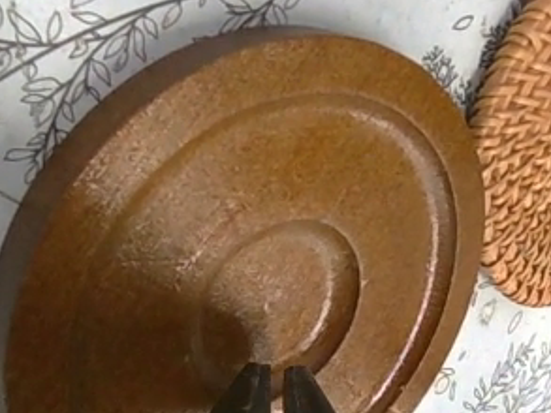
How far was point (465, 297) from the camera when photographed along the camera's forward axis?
172 mm

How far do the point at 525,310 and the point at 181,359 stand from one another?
4.75 inches

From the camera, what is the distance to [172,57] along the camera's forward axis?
11.9cm

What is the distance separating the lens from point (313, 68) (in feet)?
0.405

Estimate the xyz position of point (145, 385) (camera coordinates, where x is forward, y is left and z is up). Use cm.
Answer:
(13.0, 2.4, -3.3)

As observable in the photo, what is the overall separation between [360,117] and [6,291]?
68mm

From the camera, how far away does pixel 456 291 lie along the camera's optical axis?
169 mm

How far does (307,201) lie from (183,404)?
46mm

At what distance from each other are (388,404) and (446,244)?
0.134 ft

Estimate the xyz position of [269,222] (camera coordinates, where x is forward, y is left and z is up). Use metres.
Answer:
(0.134, 0.001, -0.003)

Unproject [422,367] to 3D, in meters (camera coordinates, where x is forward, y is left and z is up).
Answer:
(0.171, -0.035, -0.038)

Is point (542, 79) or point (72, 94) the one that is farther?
point (542, 79)

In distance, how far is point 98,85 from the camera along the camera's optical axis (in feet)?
0.380

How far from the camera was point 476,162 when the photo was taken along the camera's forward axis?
0.514 ft

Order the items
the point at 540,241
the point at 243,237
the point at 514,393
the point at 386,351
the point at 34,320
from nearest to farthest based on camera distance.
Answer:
1. the point at 34,320
2. the point at 243,237
3. the point at 386,351
4. the point at 540,241
5. the point at 514,393

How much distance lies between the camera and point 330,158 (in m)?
0.136

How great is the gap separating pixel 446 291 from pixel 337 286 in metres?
0.031

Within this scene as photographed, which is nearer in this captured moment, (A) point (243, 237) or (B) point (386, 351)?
(A) point (243, 237)

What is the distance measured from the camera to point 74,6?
0.110 metres

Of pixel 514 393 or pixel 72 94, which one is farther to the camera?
pixel 514 393

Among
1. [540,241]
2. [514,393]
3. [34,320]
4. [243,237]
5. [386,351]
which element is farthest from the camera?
[514,393]

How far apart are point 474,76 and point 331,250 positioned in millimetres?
53

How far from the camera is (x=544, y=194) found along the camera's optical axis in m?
0.185
